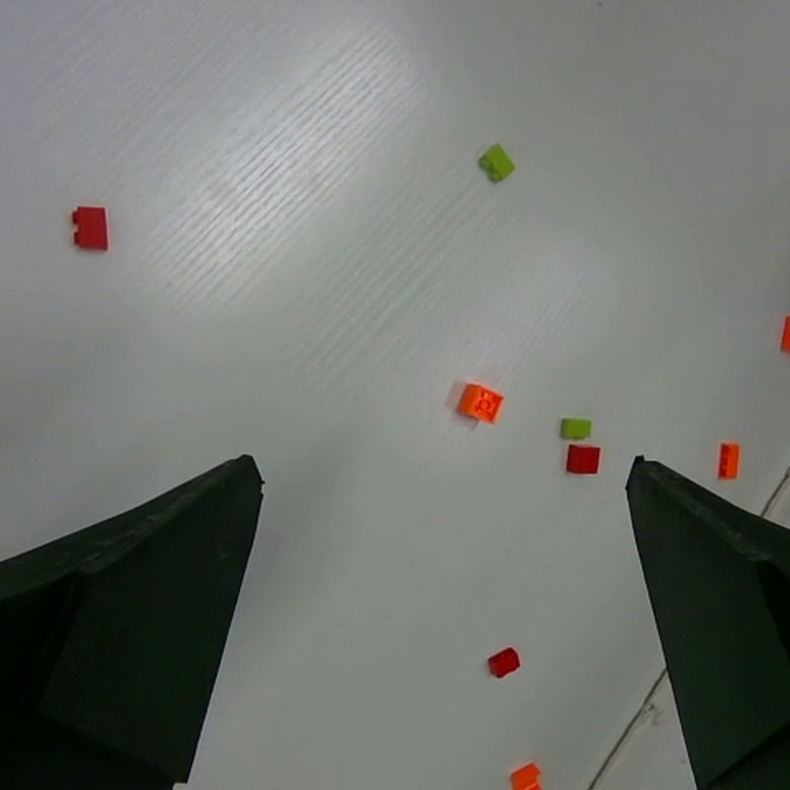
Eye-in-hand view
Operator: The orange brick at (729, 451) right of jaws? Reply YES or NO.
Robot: YES
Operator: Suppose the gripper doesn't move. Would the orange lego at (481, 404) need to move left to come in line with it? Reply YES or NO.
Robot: YES
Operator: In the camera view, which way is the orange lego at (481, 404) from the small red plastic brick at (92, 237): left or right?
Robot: Right
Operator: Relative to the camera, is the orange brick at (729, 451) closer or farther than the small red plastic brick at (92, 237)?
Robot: Farther
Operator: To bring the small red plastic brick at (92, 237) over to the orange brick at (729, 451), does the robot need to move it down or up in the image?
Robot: Down
